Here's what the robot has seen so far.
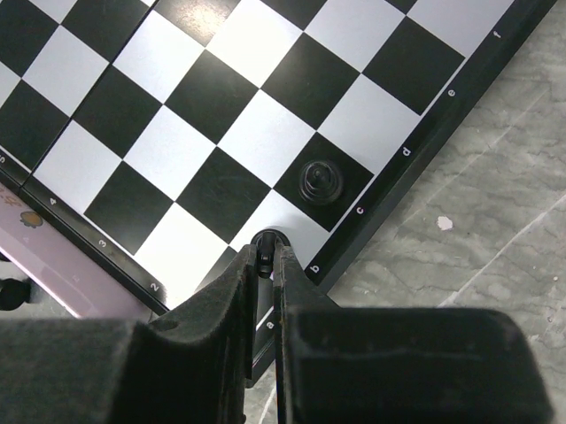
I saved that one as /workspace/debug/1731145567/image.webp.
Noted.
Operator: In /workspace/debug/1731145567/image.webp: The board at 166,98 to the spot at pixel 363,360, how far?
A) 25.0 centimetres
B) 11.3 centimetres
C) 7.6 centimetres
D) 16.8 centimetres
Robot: D)
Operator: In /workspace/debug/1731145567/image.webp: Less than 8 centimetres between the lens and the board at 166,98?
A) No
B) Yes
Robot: A)
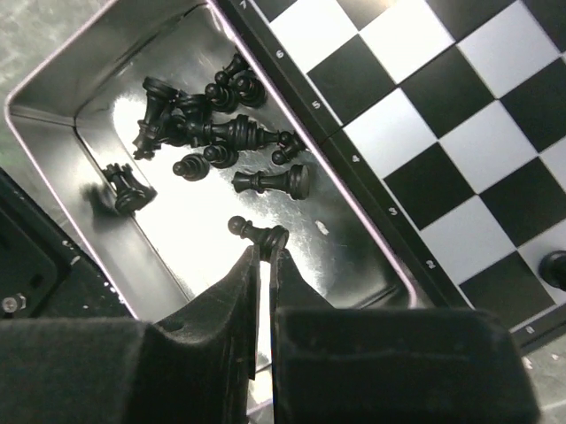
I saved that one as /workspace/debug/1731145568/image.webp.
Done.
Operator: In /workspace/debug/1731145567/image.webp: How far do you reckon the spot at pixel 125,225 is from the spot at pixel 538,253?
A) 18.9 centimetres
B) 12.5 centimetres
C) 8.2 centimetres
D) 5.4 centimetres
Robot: A)
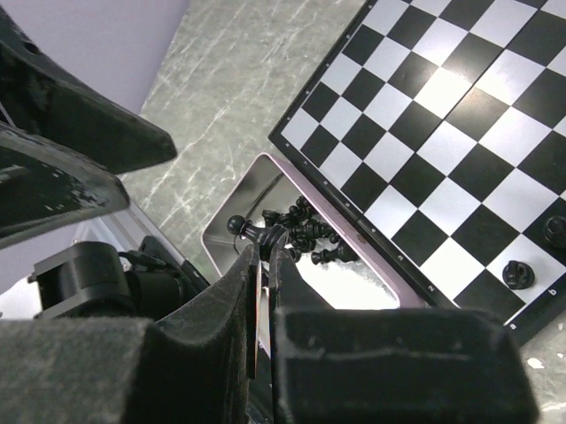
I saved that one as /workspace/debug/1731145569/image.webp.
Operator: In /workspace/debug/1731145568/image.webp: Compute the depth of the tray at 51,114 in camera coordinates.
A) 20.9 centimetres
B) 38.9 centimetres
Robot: A)
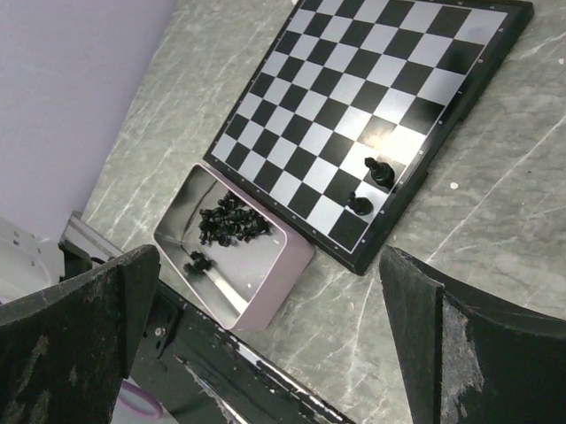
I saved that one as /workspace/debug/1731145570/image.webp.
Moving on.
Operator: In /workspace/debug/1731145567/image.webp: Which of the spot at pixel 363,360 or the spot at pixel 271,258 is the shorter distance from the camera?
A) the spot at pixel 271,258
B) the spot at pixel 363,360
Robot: B)
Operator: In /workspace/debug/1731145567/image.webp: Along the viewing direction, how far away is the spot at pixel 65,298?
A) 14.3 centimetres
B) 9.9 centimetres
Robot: A)
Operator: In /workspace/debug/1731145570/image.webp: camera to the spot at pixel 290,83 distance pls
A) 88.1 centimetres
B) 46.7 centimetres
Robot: B)
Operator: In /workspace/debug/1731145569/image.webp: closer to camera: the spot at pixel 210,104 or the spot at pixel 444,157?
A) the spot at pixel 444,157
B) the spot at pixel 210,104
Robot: A)
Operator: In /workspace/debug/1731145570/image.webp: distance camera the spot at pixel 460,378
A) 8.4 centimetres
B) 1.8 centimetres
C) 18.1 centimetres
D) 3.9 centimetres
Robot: A)
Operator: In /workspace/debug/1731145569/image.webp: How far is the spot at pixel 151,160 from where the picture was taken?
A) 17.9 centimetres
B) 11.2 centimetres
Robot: A)
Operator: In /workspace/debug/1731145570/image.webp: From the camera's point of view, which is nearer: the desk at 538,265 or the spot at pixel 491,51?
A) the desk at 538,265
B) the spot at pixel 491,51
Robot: A)
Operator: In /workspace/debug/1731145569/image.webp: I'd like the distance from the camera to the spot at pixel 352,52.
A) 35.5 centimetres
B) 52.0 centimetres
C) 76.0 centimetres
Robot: A)
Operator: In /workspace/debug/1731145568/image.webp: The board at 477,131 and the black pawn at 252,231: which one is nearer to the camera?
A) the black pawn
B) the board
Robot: B)
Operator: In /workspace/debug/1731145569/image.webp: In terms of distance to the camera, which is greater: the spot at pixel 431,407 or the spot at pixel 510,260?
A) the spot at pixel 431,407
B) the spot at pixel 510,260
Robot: B)
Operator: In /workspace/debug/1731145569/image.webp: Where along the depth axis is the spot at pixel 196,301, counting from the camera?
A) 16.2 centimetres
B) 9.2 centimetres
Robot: B)
